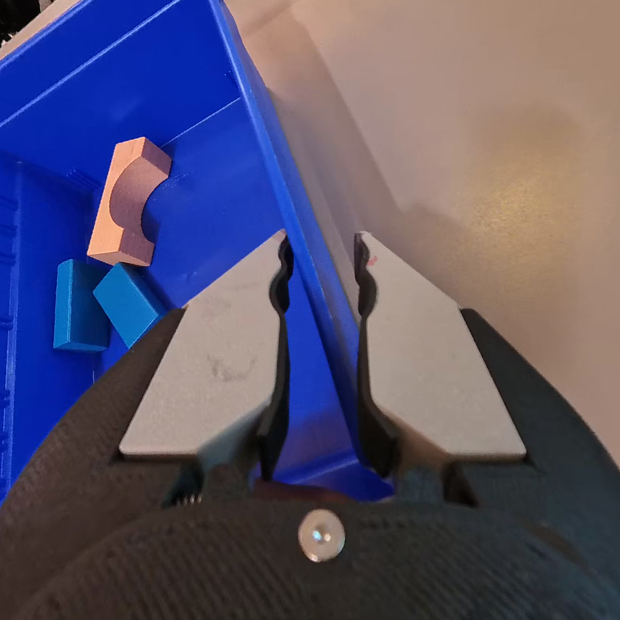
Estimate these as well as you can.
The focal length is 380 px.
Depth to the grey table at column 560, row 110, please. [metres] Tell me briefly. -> 0.189 m.
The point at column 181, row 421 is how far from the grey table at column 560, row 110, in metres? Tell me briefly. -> ~0.235 m
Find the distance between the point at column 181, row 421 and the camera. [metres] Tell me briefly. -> 0.072 m, roughly.
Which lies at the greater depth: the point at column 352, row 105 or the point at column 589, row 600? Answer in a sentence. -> I'd go with the point at column 352, row 105.
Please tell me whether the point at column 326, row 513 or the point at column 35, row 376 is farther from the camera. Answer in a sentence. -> The point at column 35, row 376 is further away.
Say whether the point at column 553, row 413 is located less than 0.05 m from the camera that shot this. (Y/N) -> N
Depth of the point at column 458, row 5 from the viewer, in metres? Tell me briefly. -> Maybe 0.227 m.
